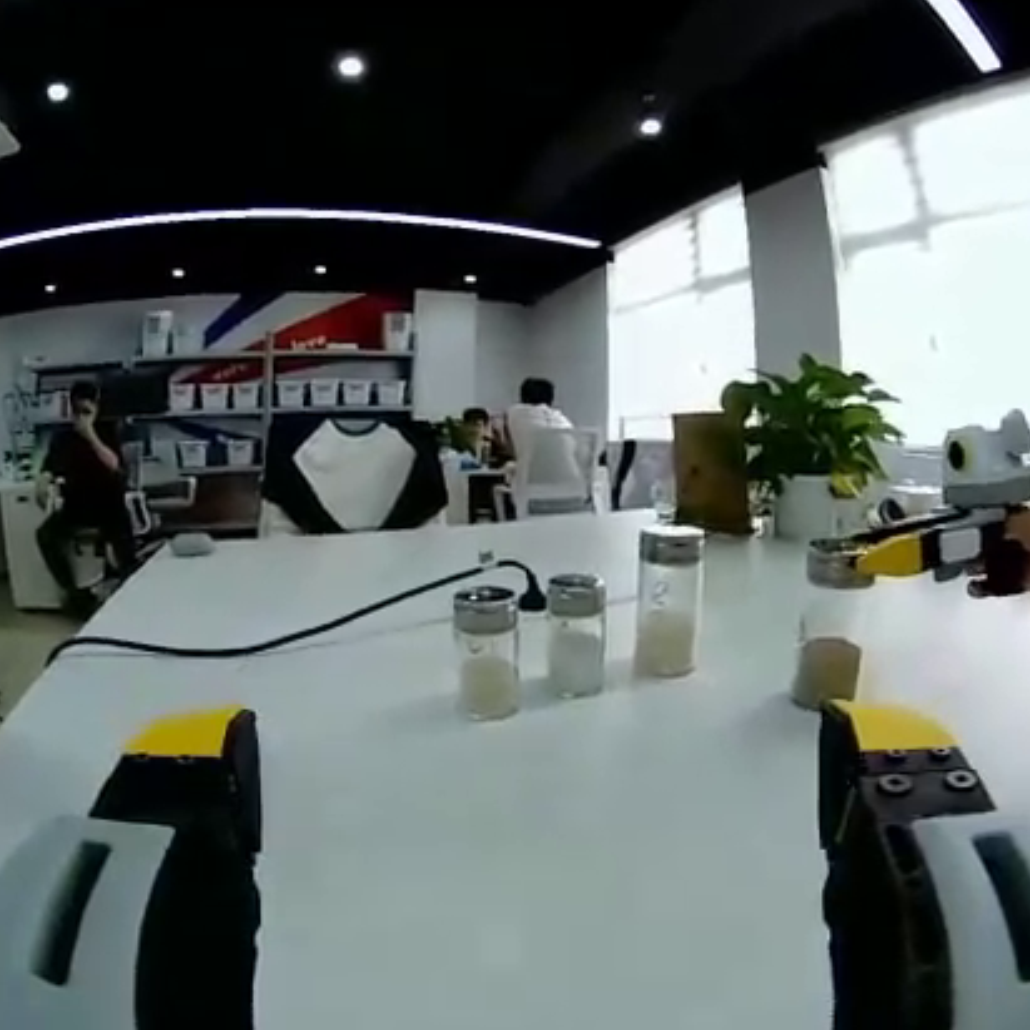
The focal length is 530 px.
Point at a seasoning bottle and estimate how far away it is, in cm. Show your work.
Position in the image: (667, 550)
Endpoints: (639, 600), (700, 602)
Apparent size = √((700 - 639)² + (602 - 600)²) = 61 px
Physical size ≈ 5.0 cm
Depth = focal length × physical size / apparent size = 530 × 5.0 / 61 = 43.4 cm
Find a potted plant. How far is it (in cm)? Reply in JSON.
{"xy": [808, 427], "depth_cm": 89.4}
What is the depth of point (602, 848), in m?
0.212
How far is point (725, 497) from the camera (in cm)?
105.1
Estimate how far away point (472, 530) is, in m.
1.134
